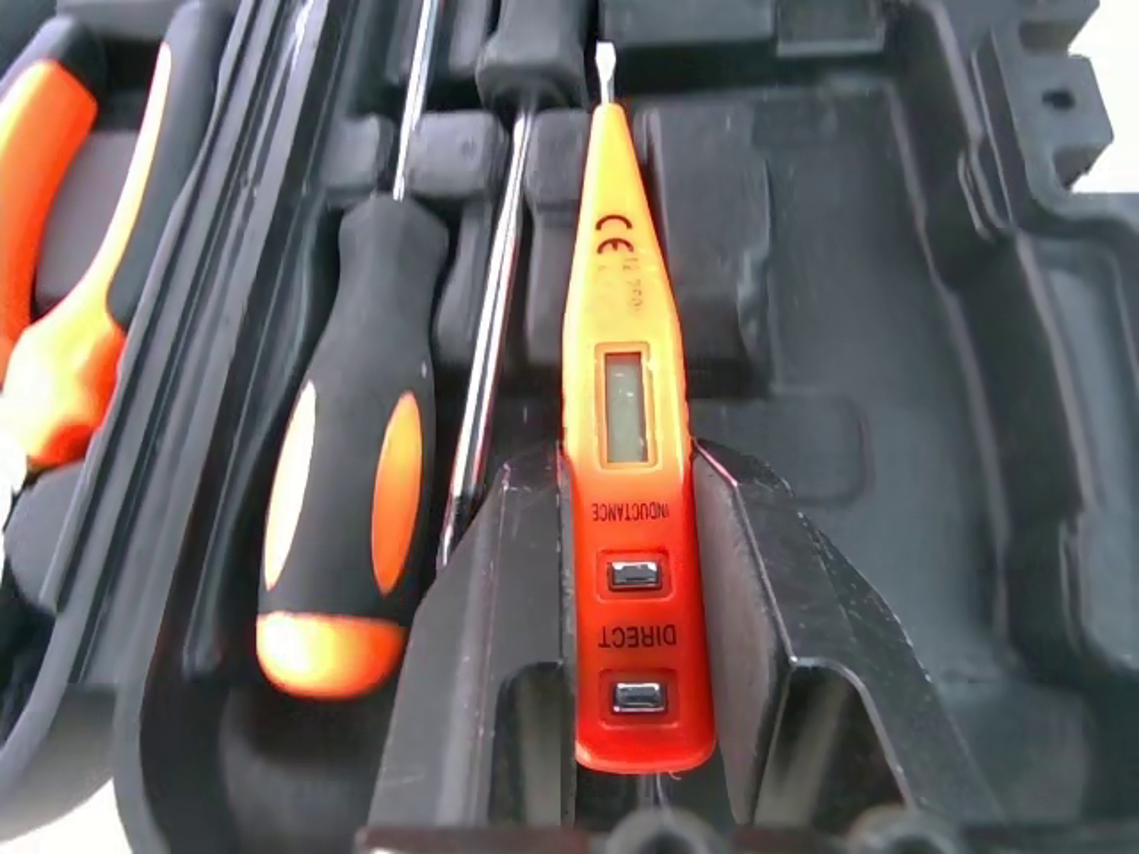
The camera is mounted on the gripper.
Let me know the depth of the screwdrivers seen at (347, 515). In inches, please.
4 inches.
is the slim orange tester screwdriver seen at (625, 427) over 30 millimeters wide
No.
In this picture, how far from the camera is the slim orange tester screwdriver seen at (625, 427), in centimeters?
9 centimeters.
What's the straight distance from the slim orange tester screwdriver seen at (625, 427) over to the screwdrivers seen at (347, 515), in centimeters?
5 centimeters.
